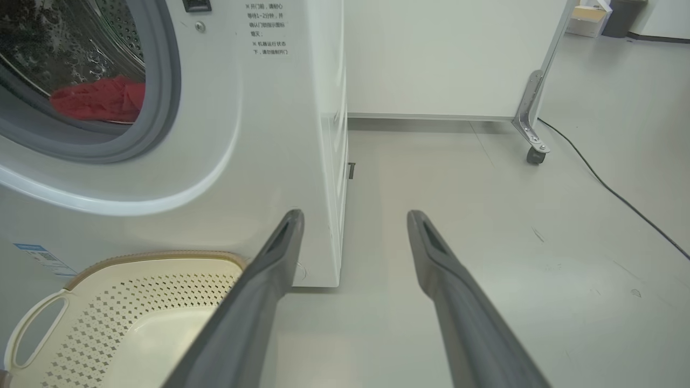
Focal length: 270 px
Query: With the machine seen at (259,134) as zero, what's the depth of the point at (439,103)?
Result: About 0.587 m
